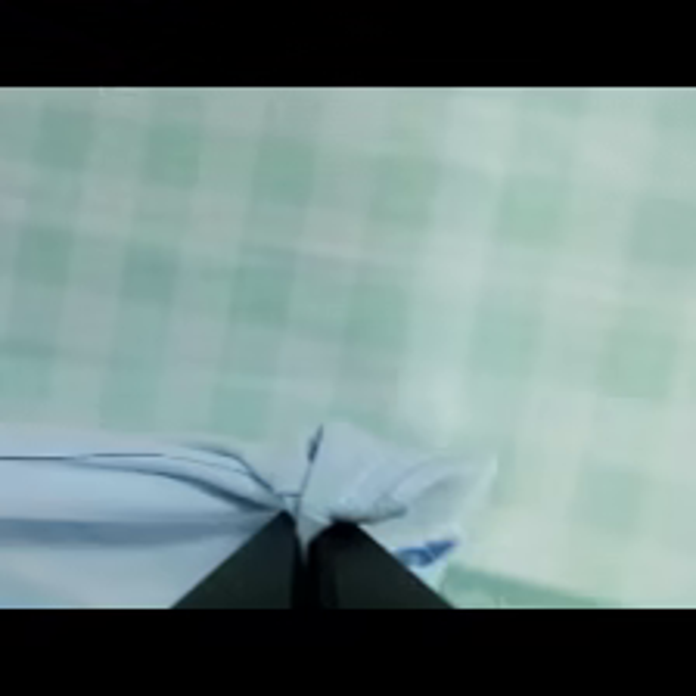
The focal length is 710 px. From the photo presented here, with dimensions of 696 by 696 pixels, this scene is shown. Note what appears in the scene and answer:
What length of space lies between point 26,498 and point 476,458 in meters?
0.299

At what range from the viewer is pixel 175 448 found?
19.34 inches

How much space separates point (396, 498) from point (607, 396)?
14.7 cm

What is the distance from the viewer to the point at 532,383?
1.483 ft

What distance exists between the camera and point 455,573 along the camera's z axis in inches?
18.24

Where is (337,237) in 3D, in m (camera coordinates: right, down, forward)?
(0.023, -0.099, 0.472)

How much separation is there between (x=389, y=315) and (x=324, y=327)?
44 millimetres

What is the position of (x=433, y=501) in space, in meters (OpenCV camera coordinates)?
(0.085, 0.075, 0.465)

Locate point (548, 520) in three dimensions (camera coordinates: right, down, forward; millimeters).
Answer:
(156, 84, 451)

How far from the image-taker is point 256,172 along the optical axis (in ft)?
1.570

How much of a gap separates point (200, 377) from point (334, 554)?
0.342m

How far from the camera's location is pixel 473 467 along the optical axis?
0.459 m

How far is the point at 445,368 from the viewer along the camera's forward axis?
0.461 meters

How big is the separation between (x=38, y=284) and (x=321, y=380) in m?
0.213

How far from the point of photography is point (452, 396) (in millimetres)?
461

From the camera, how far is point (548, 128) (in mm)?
446

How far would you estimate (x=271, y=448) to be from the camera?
0.483 m

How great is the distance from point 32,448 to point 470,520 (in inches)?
11.87
